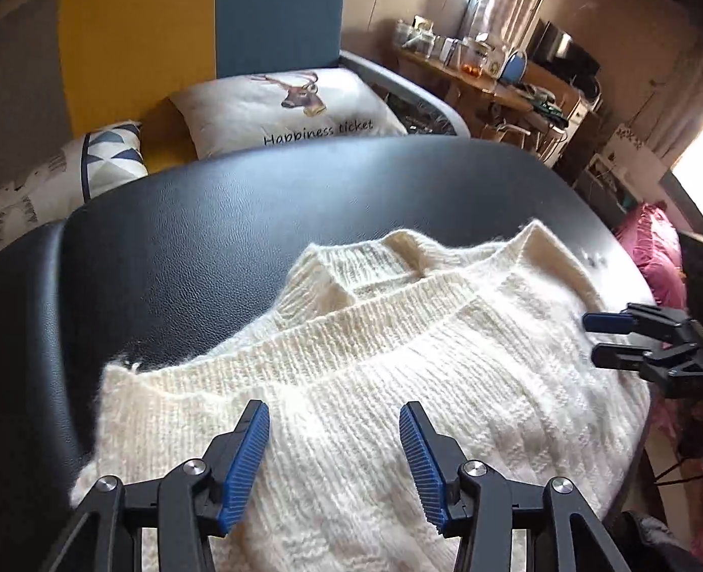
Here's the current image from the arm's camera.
> Guess how far the spot at (448, 310) is from the lens. Report lengths in centimetres. Answer in JSON.
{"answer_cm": 20.1}
> How far is the spot at (382, 227) from me, looking through this camera (centimetres)? Answer in JSON.
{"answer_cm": 28.8}
> which is nearer, the spot at (390, 116) or the spot at (368, 186)
Answer in JSON.
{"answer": "spot at (368, 186)"}
> how far is it the spot at (390, 116) to the spot at (368, 186)
Report lengths in centimetres. Answer in JSON.
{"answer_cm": 55.2}
> need distance the spot at (448, 310) to the spot at (315, 555)
Report lengths in centimetres. Answer in JSON.
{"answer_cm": 16.4}
